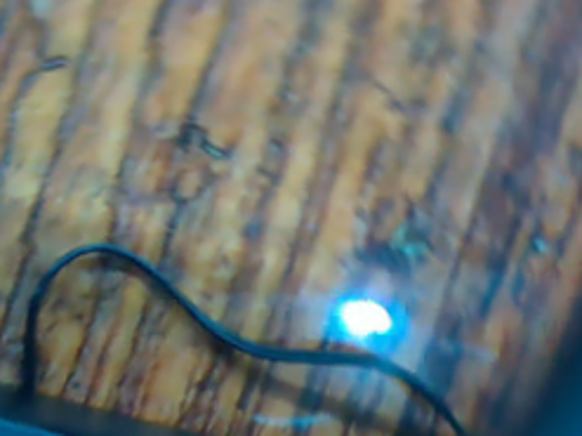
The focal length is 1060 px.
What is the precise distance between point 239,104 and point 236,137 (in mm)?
11

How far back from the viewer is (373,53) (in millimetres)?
372

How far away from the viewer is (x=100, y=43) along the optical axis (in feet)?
1.175

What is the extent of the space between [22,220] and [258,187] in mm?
81

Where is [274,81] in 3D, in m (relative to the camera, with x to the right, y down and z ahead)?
(-0.006, -0.046, 0.367)

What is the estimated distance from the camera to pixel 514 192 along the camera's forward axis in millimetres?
379

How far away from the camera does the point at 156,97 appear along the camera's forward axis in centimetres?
36.1

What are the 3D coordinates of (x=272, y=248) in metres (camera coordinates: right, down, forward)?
(-0.006, 0.010, 0.366)

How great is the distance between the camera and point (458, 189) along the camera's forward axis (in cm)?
37.5

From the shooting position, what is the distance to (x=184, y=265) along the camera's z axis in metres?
0.362

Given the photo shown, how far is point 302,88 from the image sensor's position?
36.8cm

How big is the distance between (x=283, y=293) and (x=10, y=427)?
110 millimetres

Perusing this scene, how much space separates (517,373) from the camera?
0.378 metres

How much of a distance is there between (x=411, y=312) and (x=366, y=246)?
0.090 ft

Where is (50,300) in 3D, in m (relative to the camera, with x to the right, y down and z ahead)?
(-0.081, 0.028, 0.355)

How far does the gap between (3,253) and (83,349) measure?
0.043 metres

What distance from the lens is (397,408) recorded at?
1.217ft

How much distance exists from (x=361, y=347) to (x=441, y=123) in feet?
0.265
